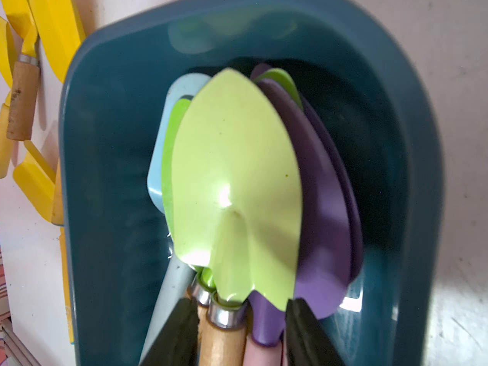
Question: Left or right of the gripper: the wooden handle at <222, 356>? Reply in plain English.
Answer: Relative to the end effector, the wooden handle at <222, 356> falls on the left.

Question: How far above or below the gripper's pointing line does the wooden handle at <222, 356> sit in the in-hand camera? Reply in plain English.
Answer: The TCP, moving up or down in the tool frame to center on the wooden handle at <222, 356>, needs to go 1.4 inches down.

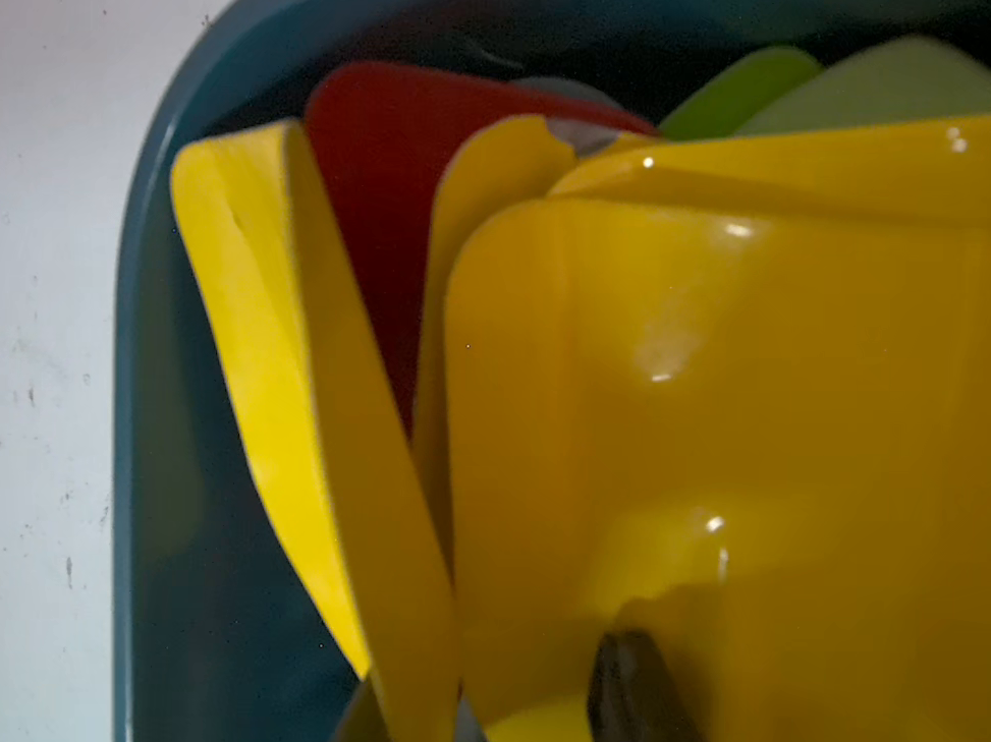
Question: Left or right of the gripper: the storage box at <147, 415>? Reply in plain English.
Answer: Relative to the end effector, the storage box at <147, 415> falls on the left.

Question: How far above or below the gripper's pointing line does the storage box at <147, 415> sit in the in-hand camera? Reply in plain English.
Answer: The TCP, moving up or down in the tool frame to center on the storage box at <147, 415>, needs to go 0.5 inches up.

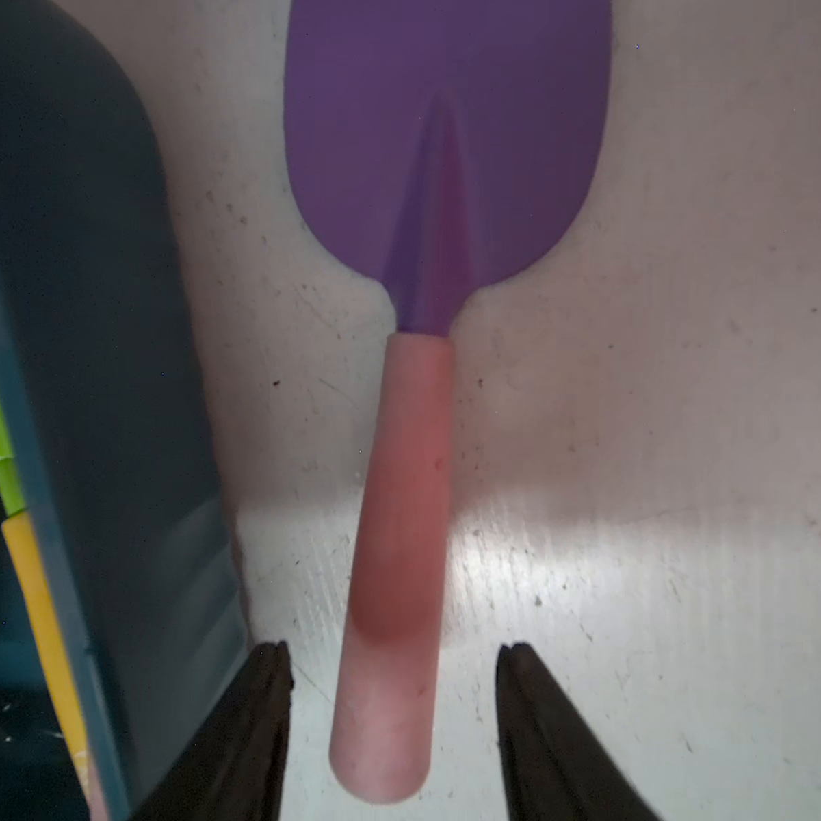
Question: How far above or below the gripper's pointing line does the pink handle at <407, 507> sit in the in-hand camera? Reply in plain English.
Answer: The TCP, moving up or down in the tool frame to center on the pink handle at <407, 507>, needs to go 0.9 inches up.

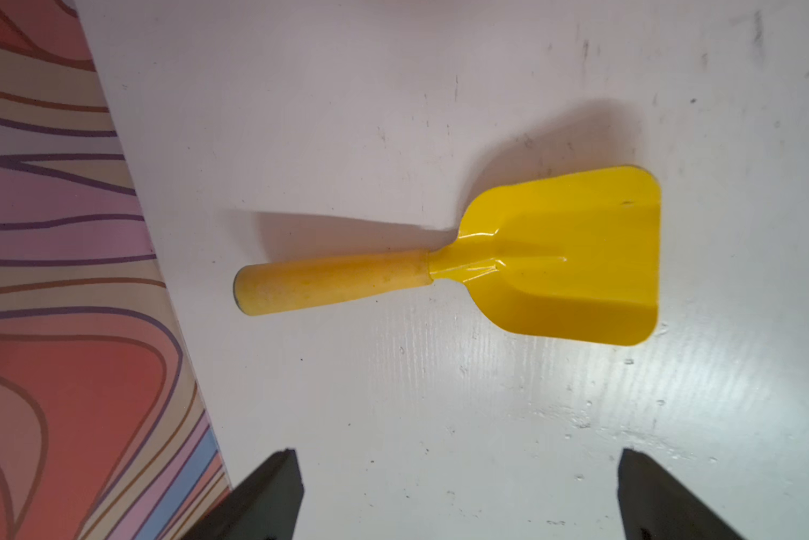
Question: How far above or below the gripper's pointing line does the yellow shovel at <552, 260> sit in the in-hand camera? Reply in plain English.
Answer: The TCP, moving up or down in the tool frame to center on the yellow shovel at <552, 260>, needs to go 0.8 inches up.

